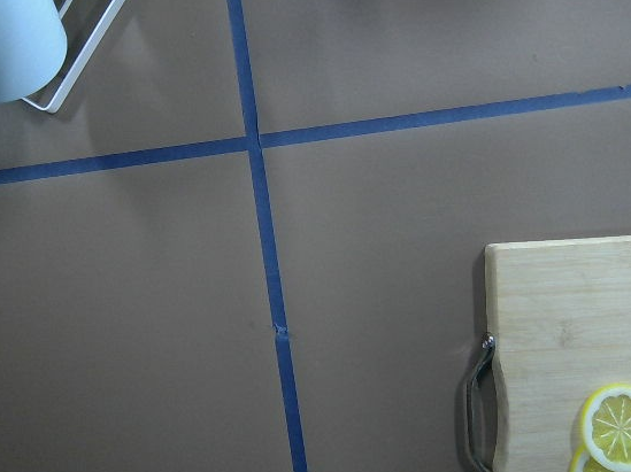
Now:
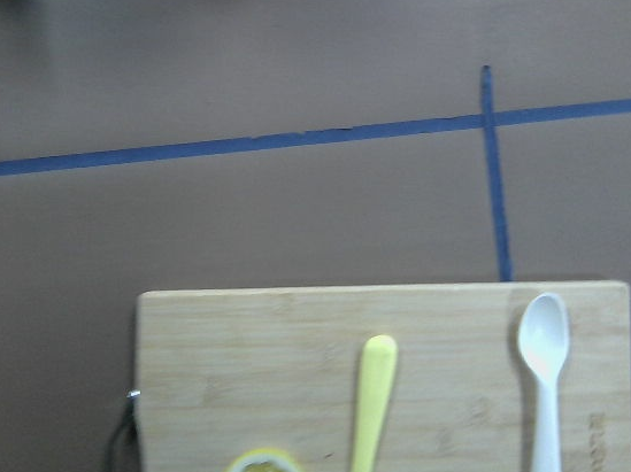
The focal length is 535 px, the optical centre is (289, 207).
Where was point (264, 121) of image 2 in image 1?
[590, 74]
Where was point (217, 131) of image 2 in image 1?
[546, 86]
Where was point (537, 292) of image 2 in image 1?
out of view
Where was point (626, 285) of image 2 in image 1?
out of view
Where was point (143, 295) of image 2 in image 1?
[495, 247]
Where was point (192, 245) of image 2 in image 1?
[527, 197]
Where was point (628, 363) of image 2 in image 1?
out of view
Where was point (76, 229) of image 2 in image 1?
[416, 186]
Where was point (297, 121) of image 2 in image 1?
[620, 73]
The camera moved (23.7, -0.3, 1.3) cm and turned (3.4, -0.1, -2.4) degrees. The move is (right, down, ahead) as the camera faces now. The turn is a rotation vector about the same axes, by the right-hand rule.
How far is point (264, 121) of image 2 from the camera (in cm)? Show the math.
Match in image 1: (590, 74)
Lens distortion: small
Without the rotation = (590, 74) rotated by (-3.4, 0.1, 2.4) degrees = (592, 120)
Parallax in x = 592 - 264 = 328 px
Pixels from centre = 592 - 289 = 303 px
Depth = (focal length * move right - pixels from centre * move ahead) / parallax = (535 * 23.7 - 303 * 1.3) / 328 = (12679.5 - 393.9) / 328 = 12285.6 / 328 = 37.5 cm
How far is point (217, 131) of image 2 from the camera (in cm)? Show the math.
Match in image 1: (546, 86)
Lens distortion: small
Without the rotation = (546, 86) rotated by (-3.4, 0.1, 2.4) degrees = (548, 130)
Parallax in x = 548 - 217 = 331 px
Pixels from centre = 548 - 289 = 259 px
Depth = (focal length * move right - pixels from centre * move ahead) / parallax = (535 * 23.7 - 259 * 1.3) / 331 = (12679.5 - 336.7) / 331 = 12342.8 / 331 = 37.3 cm
